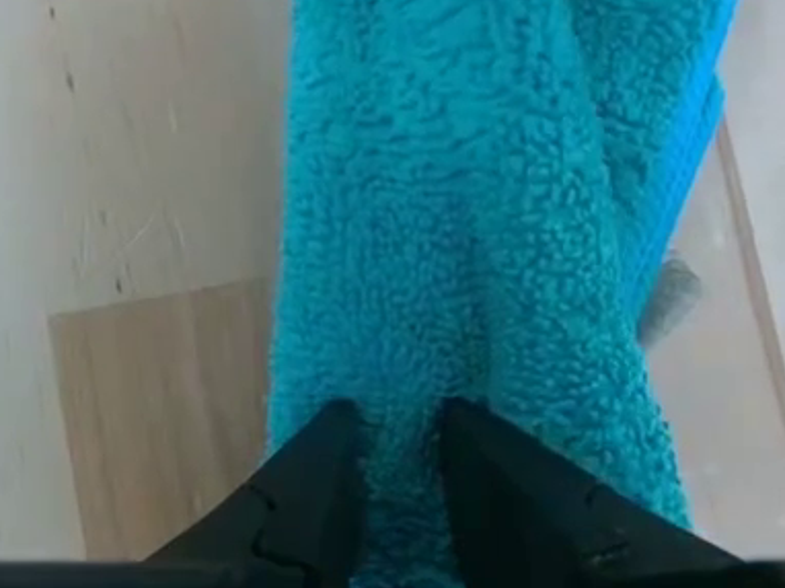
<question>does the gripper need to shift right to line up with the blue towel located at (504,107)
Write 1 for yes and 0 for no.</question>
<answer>1</answer>
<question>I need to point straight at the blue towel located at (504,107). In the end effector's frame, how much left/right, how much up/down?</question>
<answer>0.016 m to the right / 0.049 m up</answer>
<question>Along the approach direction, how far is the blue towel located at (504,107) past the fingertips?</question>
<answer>About 0.012 m</answer>
